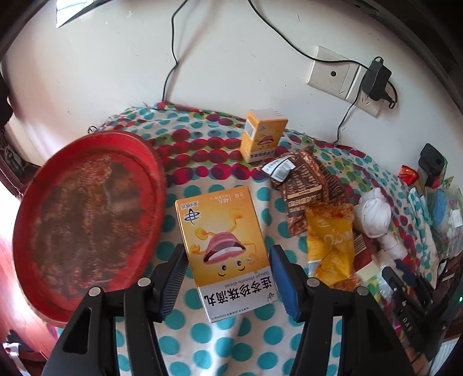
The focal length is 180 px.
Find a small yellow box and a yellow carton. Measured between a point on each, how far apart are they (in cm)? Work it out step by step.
Small yellow box: pixel (264, 127), depth ≈ 22.4 cm
Yellow carton: pixel (219, 225), depth ≈ 11.4 cm
Offset across the image ≈ 12.7 cm
Depth offset = 22.4 − 11.4 = 11.0 cm
Total distance = √(offset across the image² + depth offset²) = √(12.7² + 11.0²) = 16.8 cm
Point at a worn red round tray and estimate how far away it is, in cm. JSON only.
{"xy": [90, 214], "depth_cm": 21.0}
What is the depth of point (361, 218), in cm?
20.1
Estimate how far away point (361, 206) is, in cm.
20.9
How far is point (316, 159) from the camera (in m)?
0.211
